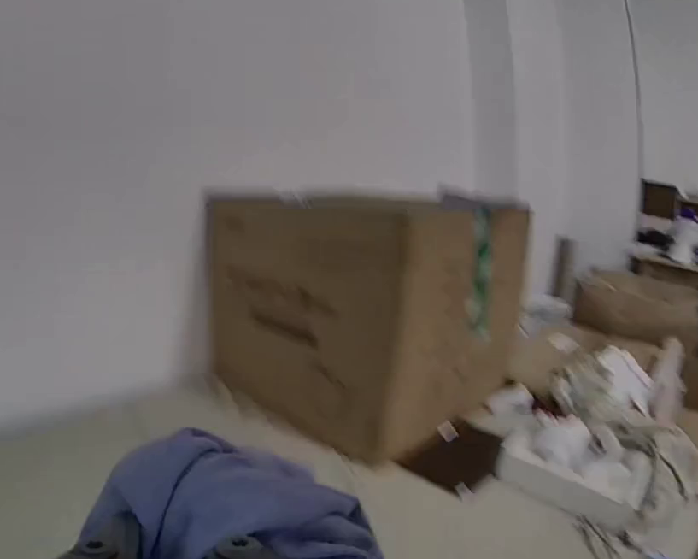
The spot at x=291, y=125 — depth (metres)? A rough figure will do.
roughly 1.4 m

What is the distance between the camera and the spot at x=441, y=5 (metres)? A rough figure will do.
roughly 2.0 m

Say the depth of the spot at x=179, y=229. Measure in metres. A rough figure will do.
roughly 1.2 m

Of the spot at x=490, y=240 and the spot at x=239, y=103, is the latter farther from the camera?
yes

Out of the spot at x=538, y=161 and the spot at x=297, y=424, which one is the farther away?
the spot at x=538, y=161

